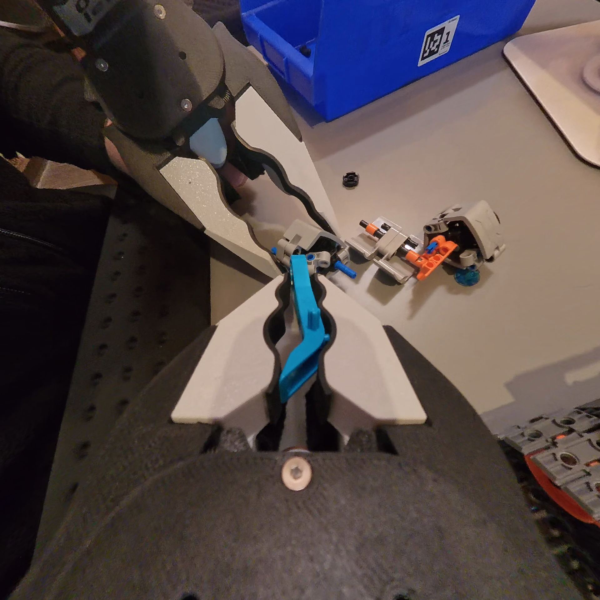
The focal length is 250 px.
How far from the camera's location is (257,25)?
30.6cm

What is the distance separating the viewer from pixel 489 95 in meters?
0.266

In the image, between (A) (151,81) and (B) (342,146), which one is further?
(B) (342,146)

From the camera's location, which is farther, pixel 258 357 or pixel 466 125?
pixel 466 125

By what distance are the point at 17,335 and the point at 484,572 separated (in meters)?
0.241

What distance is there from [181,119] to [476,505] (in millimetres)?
191

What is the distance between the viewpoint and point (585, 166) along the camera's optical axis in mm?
211

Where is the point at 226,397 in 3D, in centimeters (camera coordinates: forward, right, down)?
(6.8, -2.0, 2.6)

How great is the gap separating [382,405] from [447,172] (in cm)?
24.9

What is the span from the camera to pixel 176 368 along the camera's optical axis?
76 mm

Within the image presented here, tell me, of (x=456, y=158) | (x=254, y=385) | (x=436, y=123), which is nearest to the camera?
(x=254, y=385)

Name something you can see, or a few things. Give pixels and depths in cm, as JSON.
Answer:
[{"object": "blue bin", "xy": [357, 57], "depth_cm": 24.4}, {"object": "blue lever", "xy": [303, 327], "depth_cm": 9.3}]

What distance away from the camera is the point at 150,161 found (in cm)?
14.4

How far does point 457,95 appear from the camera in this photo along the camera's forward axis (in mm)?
275

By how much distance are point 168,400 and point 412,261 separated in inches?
7.10

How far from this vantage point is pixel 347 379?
73 mm

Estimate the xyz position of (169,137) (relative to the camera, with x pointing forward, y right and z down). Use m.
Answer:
(0.147, -0.076, -0.095)

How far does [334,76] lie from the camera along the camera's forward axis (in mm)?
249
